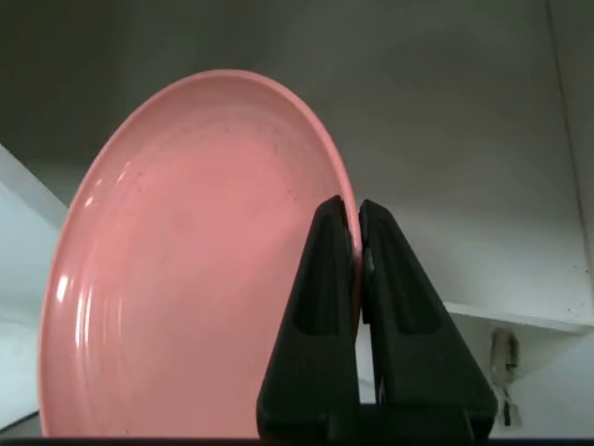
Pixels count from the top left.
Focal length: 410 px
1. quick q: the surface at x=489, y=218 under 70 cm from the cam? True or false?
True.
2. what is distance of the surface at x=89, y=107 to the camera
About 42.6 cm.
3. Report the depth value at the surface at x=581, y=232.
About 26.9 cm.
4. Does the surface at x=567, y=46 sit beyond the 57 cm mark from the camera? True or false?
False.
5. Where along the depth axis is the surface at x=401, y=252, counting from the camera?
About 9.6 cm.
